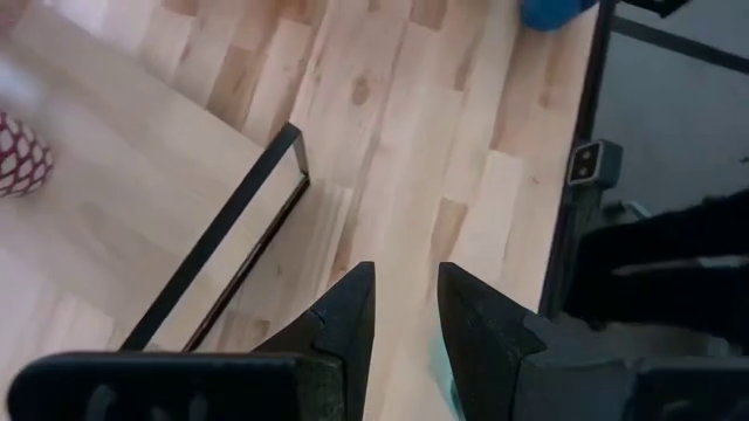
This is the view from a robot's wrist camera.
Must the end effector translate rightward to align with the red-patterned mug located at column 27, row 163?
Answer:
no
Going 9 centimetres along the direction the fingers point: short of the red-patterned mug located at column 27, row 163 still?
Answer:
yes
